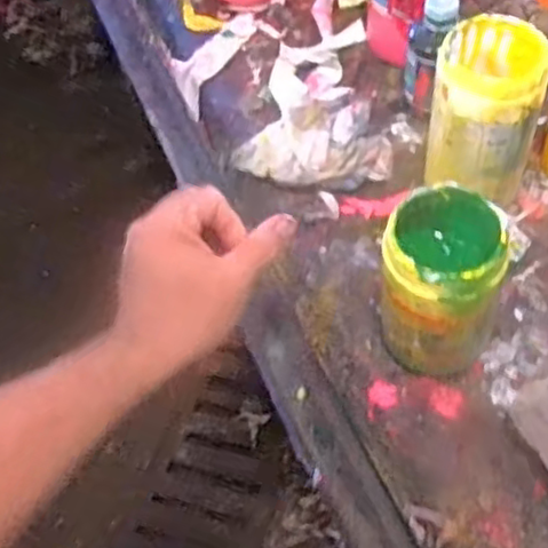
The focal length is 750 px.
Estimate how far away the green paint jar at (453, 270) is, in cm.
59.4
